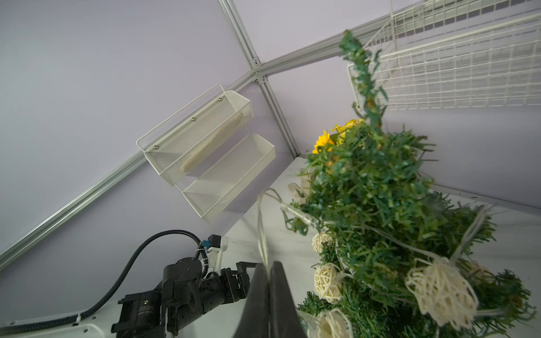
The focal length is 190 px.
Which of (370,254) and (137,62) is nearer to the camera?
(370,254)

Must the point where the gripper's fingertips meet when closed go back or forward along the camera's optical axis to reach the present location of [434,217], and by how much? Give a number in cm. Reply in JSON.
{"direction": "forward", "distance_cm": 2.8}

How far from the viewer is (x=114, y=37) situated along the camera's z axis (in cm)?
49.8

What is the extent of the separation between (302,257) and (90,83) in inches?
27.88

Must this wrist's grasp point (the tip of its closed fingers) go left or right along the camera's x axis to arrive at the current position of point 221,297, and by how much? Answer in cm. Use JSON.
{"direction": "left", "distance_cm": 10.0}

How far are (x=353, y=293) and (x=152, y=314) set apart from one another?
0.37 metres

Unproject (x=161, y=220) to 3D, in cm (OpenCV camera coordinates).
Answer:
(-35.5, 17.3, 63.7)

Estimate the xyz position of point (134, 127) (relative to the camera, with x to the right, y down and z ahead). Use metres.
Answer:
(-0.392, -0.104, 0.558)

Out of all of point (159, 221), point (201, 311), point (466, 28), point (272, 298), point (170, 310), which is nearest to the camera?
point (272, 298)

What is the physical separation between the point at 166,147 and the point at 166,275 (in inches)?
14.24

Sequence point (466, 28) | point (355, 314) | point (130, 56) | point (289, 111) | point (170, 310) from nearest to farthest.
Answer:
1. point (355, 314)
2. point (466, 28)
3. point (170, 310)
4. point (130, 56)
5. point (289, 111)

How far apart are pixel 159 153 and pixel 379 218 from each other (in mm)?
616

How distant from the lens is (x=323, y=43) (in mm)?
467

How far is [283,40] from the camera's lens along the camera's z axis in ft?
1.88

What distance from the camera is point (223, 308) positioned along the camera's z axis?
53.0cm

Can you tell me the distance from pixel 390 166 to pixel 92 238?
745mm

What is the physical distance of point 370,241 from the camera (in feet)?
0.48

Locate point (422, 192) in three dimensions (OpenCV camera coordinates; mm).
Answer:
(90, 15, 109)

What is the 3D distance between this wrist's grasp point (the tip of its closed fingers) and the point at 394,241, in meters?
0.10

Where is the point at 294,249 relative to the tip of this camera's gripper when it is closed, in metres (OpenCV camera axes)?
(0.081, 0.180, 0.464)

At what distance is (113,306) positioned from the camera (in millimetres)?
348

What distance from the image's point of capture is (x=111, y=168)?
0.55m

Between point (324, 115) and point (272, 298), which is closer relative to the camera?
point (272, 298)

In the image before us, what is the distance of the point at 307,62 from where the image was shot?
552 mm

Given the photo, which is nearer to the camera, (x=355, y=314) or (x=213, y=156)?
(x=355, y=314)

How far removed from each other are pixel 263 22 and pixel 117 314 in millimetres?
754

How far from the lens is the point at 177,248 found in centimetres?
68.0
